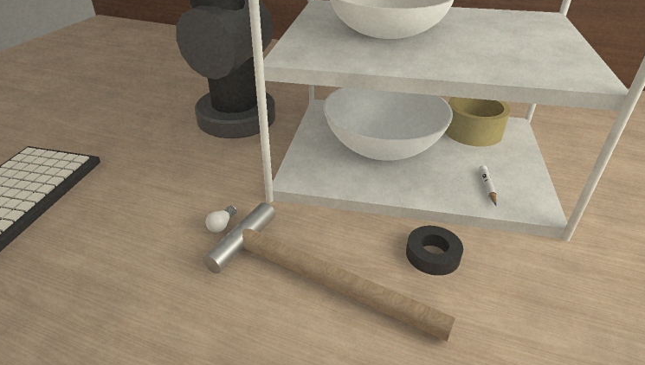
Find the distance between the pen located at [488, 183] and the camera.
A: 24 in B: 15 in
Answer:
A: 24 in
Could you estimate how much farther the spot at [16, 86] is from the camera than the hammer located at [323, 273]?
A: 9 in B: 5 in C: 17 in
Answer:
C: 17 in
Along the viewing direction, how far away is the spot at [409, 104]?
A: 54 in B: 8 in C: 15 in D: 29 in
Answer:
D: 29 in
